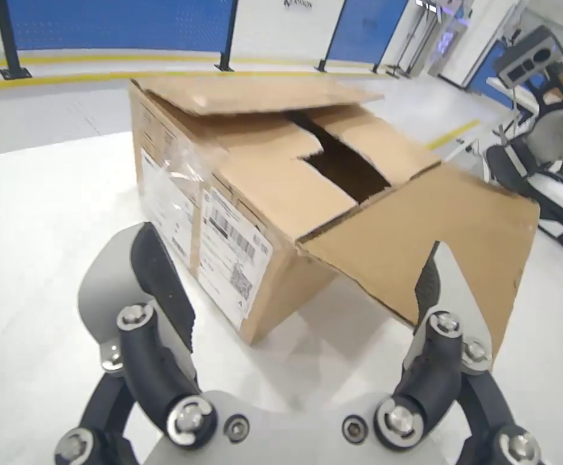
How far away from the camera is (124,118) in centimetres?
157.2

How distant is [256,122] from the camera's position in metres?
0.28

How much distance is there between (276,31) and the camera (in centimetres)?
259.7

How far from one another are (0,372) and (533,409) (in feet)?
5.41

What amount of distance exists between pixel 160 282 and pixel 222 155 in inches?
5.96

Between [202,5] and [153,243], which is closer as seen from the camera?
[153,243]

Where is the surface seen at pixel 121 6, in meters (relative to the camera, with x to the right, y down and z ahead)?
(-1.005, -1.412, 1.710)

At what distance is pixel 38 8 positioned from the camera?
1.46m

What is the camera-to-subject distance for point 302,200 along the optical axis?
8.38 inches

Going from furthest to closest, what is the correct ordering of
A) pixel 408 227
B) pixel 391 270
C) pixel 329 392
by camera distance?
pixel 329 392
pixel 408 227
pixel 391 270

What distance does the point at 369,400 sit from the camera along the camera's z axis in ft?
0.20

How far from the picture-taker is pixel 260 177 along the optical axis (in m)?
0.22

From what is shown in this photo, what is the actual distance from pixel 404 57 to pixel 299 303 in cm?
530.8

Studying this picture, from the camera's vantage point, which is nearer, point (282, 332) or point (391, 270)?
point (391, 270)

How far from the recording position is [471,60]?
4811mm

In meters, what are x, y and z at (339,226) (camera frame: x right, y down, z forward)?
(0.042, -0.004, 0.203)

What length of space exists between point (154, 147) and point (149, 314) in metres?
0.24
